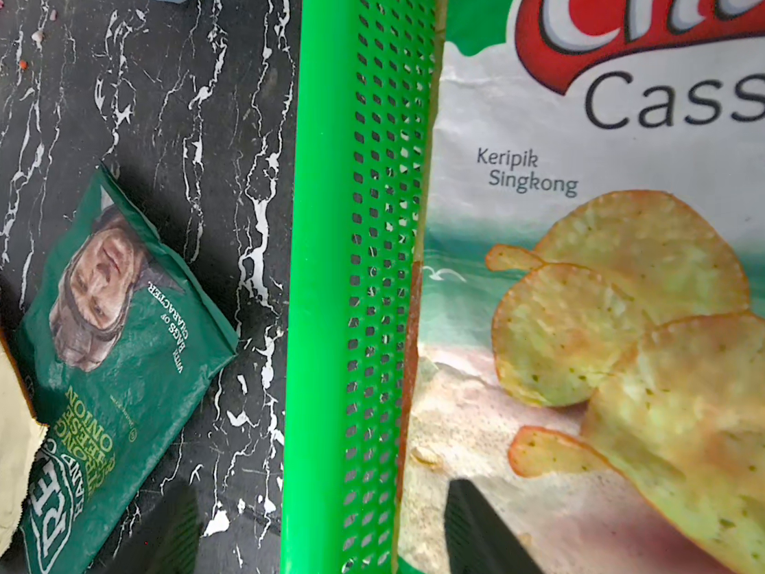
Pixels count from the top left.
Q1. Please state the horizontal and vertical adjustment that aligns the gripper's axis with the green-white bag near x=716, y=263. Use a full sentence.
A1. The gripper should go 10.7 centimeters to the right and 2.6 centimeters up.

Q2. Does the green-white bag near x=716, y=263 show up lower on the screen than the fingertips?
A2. No.

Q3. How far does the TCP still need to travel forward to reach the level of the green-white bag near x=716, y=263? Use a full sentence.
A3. Along the tool axis, the green-white bag near x=716, y=263 sits beyond the tool tip by 4.8 centimeters.

